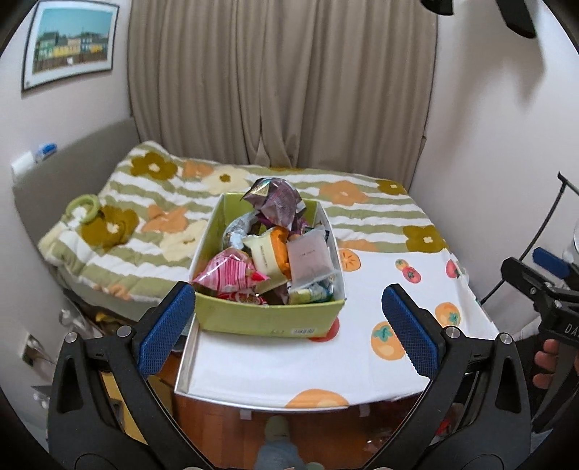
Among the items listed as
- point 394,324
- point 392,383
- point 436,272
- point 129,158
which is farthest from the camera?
point 129,158

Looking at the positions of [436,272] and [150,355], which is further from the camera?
[436,272]

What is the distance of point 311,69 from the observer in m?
1.10

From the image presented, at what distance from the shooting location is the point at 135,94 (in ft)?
3.29

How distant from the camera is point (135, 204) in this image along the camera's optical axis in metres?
0.77

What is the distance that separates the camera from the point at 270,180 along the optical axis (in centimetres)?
36.2

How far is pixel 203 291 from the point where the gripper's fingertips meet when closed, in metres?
0.23

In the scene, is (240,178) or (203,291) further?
(240,178)

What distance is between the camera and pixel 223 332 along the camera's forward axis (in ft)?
1.04

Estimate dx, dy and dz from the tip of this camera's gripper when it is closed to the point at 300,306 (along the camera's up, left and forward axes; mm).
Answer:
(-77, -14, 155)

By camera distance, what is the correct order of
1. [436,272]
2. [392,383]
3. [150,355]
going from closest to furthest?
[150,355]
[392,383]
[436,272]

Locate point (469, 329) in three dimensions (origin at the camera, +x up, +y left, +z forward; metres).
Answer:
(-0.235, -0.393, 0.330)

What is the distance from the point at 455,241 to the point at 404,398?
0.93m

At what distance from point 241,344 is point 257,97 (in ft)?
4.06

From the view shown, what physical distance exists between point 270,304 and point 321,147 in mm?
1161

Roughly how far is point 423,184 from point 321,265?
4.034 feet

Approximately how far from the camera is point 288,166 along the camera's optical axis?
1.34 meters

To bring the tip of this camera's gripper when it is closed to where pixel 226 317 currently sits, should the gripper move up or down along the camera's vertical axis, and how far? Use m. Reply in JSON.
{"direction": "down", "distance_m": 0.100}

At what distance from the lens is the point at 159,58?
92.2 cm

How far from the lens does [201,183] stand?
1034mm

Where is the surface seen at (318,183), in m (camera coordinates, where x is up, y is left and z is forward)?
(0.216, -0.147, 1.168)

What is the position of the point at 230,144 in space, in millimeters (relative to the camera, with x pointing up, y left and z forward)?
(500, 382, 1302)

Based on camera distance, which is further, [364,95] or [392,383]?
[364,95]

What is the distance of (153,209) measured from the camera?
2.635 feet

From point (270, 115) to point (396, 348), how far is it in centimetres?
121.1

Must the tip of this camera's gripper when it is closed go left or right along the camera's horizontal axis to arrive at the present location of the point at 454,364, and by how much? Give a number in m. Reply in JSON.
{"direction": "right", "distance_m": 0.056}

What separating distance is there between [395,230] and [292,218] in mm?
690
